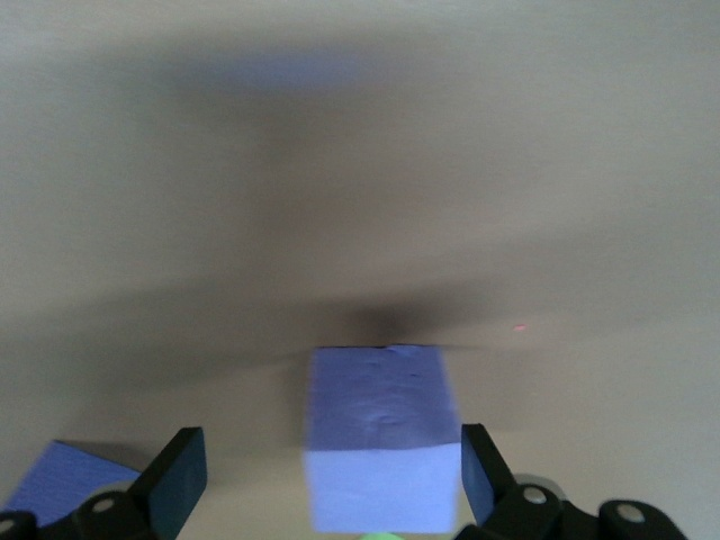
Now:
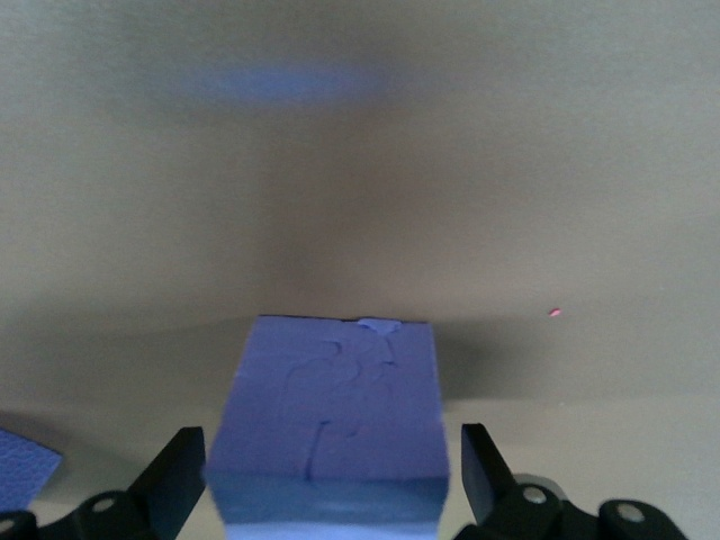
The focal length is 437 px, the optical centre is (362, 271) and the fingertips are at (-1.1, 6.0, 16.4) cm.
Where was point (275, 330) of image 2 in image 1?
[329, 357]
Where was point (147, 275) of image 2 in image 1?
[223, 326]
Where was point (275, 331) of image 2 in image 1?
[330, 358]
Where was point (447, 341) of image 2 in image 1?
[449, 359]
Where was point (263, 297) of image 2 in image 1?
[315, 335]
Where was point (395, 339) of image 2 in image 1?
[414, 358]
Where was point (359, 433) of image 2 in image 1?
[399, 420]
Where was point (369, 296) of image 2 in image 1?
[390, 330]
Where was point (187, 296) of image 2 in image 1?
[254, 339]
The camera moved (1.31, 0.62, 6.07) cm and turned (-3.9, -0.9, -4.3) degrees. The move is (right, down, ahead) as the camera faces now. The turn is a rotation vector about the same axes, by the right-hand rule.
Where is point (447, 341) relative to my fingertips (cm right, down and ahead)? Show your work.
Match in image 1: (449, 359)
Lens distortion: small
With the camera's turn undone = (449, 359) rotated by (3.9, 0.9, 4.3) degrees = (449, 335)
Parallax in y = 335 − 341 = -6 px, too small to triangulate
Depth ≈ 15.8 cm
Right of the camera = (x − centre x) × depth ÷ focal length = (447 − 362) × 15.8 ÷ 437 = 3.1 cm
Down from the camera = (y − centre y) × depth ÷ focal length = (341 − 271) × 15.8 ÷ 437 = 2.5 cm
From the fingertips = (right, down, depth) − fingertips = (3.1, 2.5, 15.8) − (-1.1, 6.0, 16.4) = (4.2, -3.5, -0.6) cm
If I closed now, would that point be between the fingertips? no
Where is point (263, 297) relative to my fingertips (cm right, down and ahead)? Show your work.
Match in image 1: (315, 335)
Lens distortion: small
With the camera's turn undone = (315, 335) rotated by (3.9, 0.9, 4.3) degrees = (319, 301)
Parallax in x = 319 − 263 = 56 px
Pixels from centre = 319 − 362 = -43 px
Depth = (focal length × move right − pixels from centre × move ahead) ÷ parallax = (437 × 1.31 − (-43) × 6.07) ÷ 56 = (572.47 − (-261.01)) ÷ 56 = 833.48 ÷ 56 = 14.9 cm
Right of the camera = (x − centre x) × depth ÷ focal length = (263 − 362) × 14.9 ÷ 437 = -3.4 cm
Down from the camera = (y − centre y) × depth ÷ focal length = (297 − 271) × 14.9 ÷ 437 = 0.9 cm
From the fingertips = (right, down, depth) − fingertips = (-3.4, 0.9, 14.9) − (-1.1, 6.0, 16.4) = (-2.3, -5.1, -1.5) cm
If I closed now, would that point be between the fingertips? no
